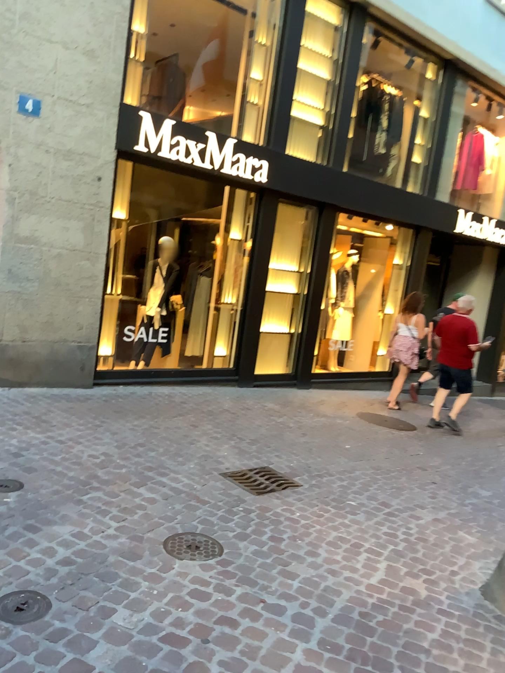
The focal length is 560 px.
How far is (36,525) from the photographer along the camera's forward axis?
106 inches

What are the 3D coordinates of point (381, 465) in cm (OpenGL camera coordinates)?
(107, -113, -463)

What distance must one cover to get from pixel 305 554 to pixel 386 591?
0.45 meters

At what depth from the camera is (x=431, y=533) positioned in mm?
3387

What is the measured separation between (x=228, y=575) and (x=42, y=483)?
1287 millimetres

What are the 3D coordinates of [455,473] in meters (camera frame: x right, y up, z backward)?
(1.72, -1.22, -4.72)

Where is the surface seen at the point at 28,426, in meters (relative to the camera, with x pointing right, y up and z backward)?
(-1.63, -0.71, -4.11)

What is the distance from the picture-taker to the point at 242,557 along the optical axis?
2717 millimetres

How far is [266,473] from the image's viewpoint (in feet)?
13.4

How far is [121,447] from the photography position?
13.3ft

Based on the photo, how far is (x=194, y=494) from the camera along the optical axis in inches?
135

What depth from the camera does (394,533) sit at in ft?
10.9

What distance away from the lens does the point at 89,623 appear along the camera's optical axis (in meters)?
2.03

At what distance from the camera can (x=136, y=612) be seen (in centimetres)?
213

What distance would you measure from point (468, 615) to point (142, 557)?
148 cm
